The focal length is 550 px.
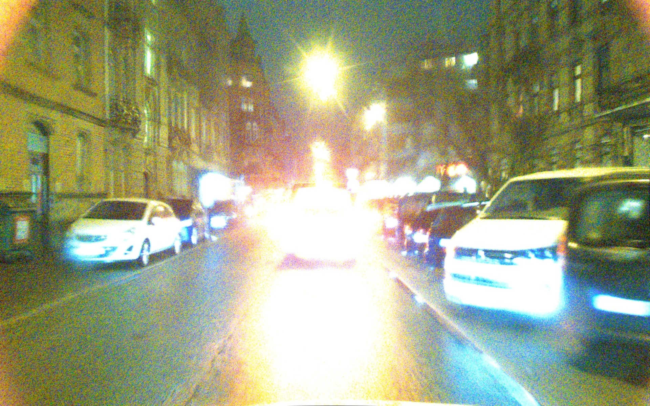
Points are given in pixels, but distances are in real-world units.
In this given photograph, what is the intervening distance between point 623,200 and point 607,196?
501 mm

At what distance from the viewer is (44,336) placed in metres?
6.11

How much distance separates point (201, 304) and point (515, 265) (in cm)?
441

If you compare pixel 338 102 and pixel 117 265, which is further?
pixel 338 102

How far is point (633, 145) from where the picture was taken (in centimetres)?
2062

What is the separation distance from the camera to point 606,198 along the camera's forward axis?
5089 millimetres

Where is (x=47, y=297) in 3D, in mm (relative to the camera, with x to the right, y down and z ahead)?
(-4302, 1418, 8324)

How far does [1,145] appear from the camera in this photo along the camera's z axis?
13695mm

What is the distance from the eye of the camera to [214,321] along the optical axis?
7.05m

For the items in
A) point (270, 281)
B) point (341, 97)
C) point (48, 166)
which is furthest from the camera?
point (341, 97)

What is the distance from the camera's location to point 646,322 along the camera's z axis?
15.1ft

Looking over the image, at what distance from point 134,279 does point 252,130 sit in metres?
61.5

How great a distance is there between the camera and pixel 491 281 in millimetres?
6987

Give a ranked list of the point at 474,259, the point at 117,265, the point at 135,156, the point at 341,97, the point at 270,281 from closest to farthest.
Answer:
the point at 474,259 → the point at 270,281 → the point at 117,265 → the point at 135,156 → the point at 341,97

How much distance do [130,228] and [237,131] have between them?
197 ft

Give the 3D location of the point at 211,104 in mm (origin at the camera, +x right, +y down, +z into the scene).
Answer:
(-8309, -6342, 38180)

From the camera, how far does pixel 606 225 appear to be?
551 centimetres

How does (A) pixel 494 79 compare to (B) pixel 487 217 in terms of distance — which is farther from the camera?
(A) pixel 494 79

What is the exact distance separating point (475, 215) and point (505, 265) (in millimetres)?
1250

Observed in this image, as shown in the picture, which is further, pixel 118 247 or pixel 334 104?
pixel 334 104

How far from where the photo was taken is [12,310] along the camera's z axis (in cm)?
733

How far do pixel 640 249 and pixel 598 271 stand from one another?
470 mm

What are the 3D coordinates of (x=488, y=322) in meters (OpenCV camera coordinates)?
(2.00, 1.48, 6.92)
